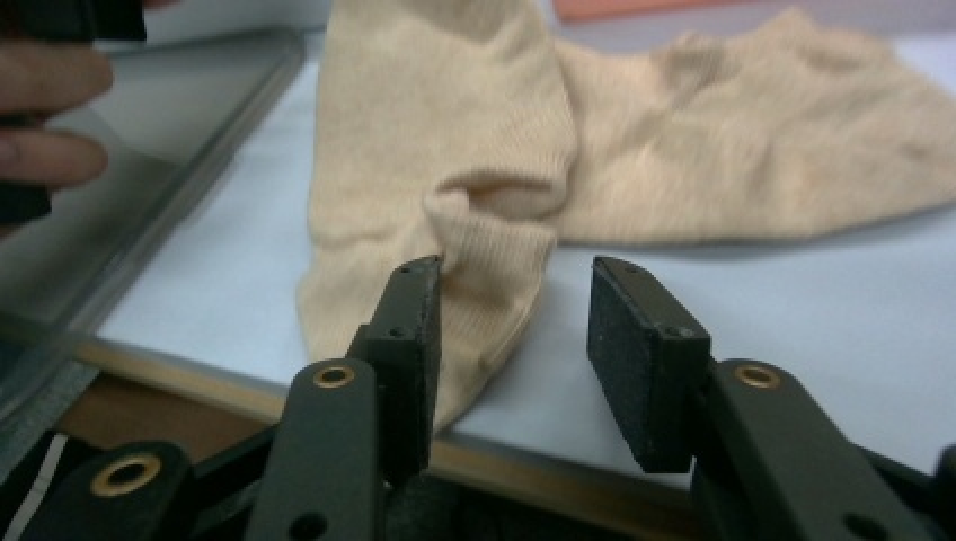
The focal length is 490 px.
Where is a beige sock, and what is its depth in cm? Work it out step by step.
Position in the image: (508, 140)
Edges: (309, 204), (829, 230)
Size in the image = √((829 − 309)² + (230 − 204)²) = 521 px
Physical size ≈ 13.6 cm
Depth = focal length × physical size / size in the image = 490 × 13.6 / 521 = 12.8 cm
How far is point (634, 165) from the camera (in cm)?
11.8
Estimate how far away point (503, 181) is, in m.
0.108
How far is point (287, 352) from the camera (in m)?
0.137
